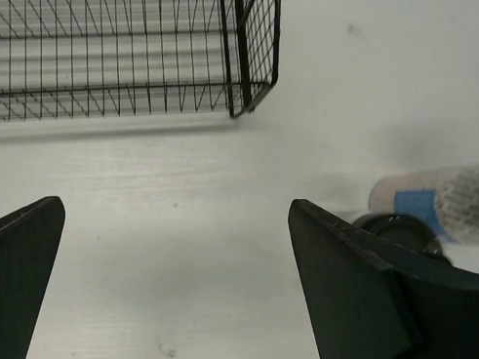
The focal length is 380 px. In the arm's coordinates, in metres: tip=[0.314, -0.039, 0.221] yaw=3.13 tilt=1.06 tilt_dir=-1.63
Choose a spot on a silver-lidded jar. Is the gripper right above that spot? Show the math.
Silver-lidded jar: at (459, 202)
Spot straight below the gripper: (165, 220)
Offset right in the image ≈ 0.193 m
Offset up in the image ≈ 0.009 m
Image right, in the arm's axes = (cos(yaw), sin(yaw)) = (cos(3.13), sin(3.13)) = (-1.000, 0.012)
Image up, in the arm's axes = (-sin(yaw), cos(yaw)) = (-0.012, -1.000)
Move = offset right × image right + offset up × image up = 0.193 × (-1.000, 0.012) + 0.009 × (-0.012, -1.000) = (-0.193, -0.007) m
Target = tip + move = (0.314, -0.039) + (-0.193, -0.007) = (0.121, -0.046) m
Length of the move = √((-0.193)² + (-0.007)²) = 0.193 m
Lined up (within 0.02 m)? 0.193 ≥ 0.02, so no
